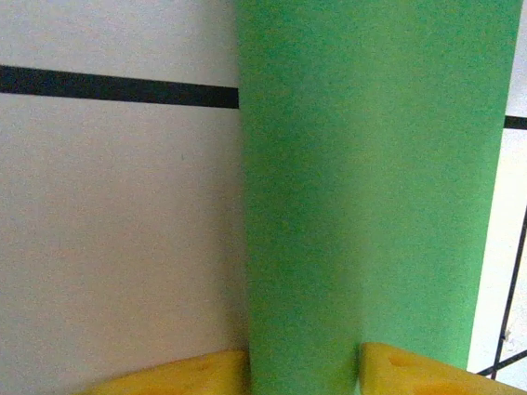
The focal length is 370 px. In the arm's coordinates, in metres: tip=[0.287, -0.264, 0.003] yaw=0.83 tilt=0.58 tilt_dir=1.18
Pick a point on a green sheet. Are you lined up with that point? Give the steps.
Green sheet: at (372, 99)
Going straight down, the gripper lands at: (296, 359)
Gap right in the image ≈ 0.014 m
Gap up in the image ≈ 0.063 m
Image right, in the arm's axes = (cos(yaw), sin(yaw)) = (cos(0.83), sin(0.83)) = (0.675, 0.738)
Image up, in the arm's axes = (-sin(yaw), cos(yaw)) = (-0.738, 0.675)
Move = gap right * image right + gap up * image up = 0.014 * (0.675, 0.738) + 0.063 * (-0.738, 0.675) = (-0.037, 0.053) m
Goal = tip + move = (0.287, -0.264) + (-0.037, 0.053) = (0.250, -0.211) m
Length of the move = sqrt((-0.037)^2 + 0.053^2) = 0.065 m
Lined up (within 0.02 m)? 0.065 >= 0.02, so no
